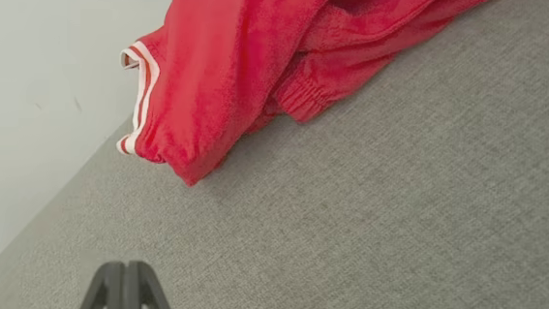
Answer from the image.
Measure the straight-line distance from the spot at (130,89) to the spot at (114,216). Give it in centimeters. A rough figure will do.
Roughly 29 centimeters in a straight line.
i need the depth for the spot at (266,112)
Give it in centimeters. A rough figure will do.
I'd estimate 26 centimeters.
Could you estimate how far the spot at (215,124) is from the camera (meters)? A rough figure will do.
Approximately 0.22 meters.
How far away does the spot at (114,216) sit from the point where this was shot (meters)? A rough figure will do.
I'd estimate 0.30 meters.
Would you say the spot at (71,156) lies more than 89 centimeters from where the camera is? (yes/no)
no
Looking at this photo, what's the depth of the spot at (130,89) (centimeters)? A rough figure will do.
The depth is 57 centimeters.
